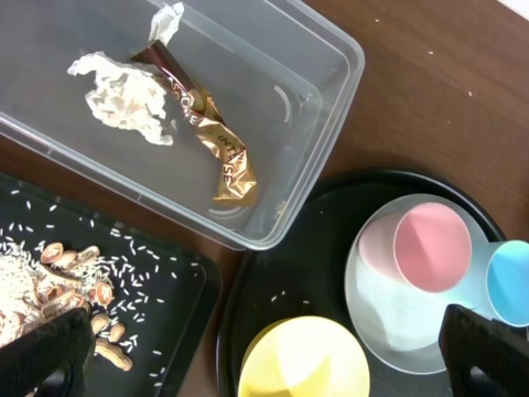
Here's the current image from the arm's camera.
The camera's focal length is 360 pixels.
Would moving the gripper right in the camera's view bring it closer to the pink cup?
yes
Which side of the frame should the arm head for if it wants to touch the pink cup: left or right?
right
To slide the black tray at pixel x=170, y=332 away from the centre of the photo, which side of it should you push on, right or left?
right
Which way should the gripper drift, right or left, to bump into the black tray at pixel x=170, y=332?
left
